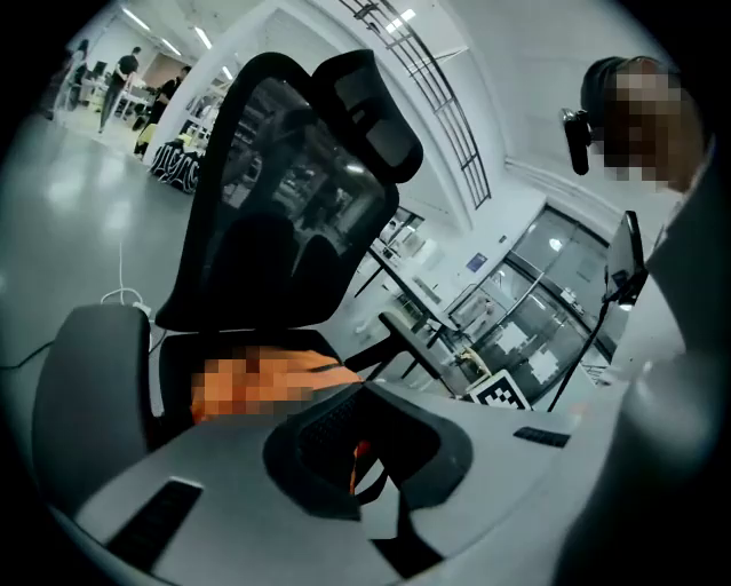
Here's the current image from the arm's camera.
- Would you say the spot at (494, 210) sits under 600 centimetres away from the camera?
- yes
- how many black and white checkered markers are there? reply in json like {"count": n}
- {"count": 1}
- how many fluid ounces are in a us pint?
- there are 16 us fluid ounces in a us pint.
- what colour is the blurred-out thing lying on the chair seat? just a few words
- bright orange
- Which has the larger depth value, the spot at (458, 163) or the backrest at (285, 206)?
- the spot at (458, 163)
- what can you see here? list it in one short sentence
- there's a black mesh office chair, a person wearing something on their head, a dark screen on a stand, some desks, glass doors, a railing and a few people in the background.
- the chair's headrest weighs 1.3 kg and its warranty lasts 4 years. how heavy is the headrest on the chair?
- the headrest weighs 1.3 kg.
